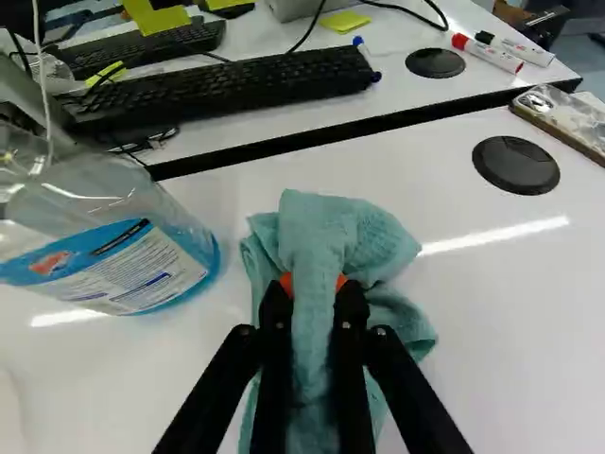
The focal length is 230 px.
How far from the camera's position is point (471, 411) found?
15.5 centimetres

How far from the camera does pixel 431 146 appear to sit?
27.7 centimetres

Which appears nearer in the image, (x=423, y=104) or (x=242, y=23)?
(x=423, y=104)

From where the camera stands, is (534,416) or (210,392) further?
(534,416)

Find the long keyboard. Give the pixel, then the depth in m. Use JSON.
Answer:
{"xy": [227, 90], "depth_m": 0.315}

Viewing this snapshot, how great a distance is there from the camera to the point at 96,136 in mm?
321

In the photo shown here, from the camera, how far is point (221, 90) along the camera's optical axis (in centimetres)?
31.4

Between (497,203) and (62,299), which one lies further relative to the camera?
(497,203)

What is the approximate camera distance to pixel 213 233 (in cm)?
24.6

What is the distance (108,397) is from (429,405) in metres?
0.235

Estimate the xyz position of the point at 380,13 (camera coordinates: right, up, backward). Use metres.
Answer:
(0.143, 0.455, -0.454)

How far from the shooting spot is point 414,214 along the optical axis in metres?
0.235

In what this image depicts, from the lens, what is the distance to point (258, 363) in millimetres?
124

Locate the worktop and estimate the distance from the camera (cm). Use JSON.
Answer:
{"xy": [492, 294], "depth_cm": 19.0}

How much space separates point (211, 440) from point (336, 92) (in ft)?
1.256

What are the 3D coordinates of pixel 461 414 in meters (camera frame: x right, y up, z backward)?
(0.106, -0.126, -0.154)

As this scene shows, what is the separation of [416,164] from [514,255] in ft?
0.445

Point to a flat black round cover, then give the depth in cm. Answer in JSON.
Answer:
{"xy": [516, 167], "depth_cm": 24.8}

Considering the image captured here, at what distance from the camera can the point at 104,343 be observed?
19.5 centimetres

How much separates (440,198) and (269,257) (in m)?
0.191
